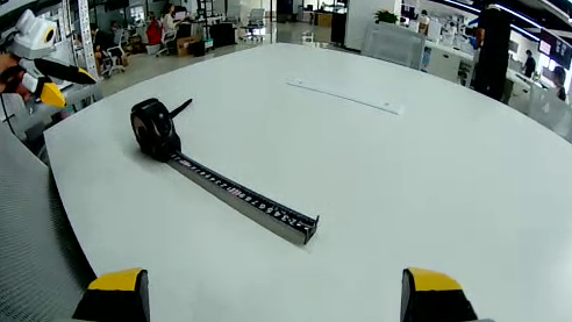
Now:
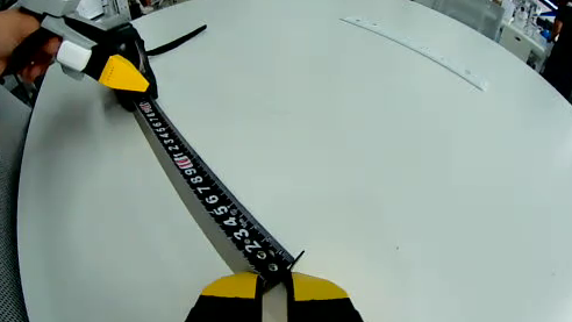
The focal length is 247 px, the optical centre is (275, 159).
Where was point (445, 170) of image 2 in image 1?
[371, 166]
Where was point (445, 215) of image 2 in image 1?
[375, 187]
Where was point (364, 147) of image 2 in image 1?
[319, 163]
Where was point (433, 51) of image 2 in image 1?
[358, 95]
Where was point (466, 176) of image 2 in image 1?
[386, 166]
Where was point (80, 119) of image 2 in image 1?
[116, 171]
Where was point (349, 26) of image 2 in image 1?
[295, 88]
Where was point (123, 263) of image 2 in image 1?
[201, 243]
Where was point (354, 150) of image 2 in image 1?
[314, 165]
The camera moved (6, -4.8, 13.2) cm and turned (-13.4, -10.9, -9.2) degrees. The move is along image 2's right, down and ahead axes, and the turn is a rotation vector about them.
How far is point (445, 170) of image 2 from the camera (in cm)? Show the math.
Match in image 1: (371, 166)
Lens distortion: too large to triangulate
Depth by eye ≈ 17.4 cm
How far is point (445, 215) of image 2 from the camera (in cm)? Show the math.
Match in image 1: (375, 187)
Lens distortion: too large to triangulate
Depth by eye ≈ 14.6 cm
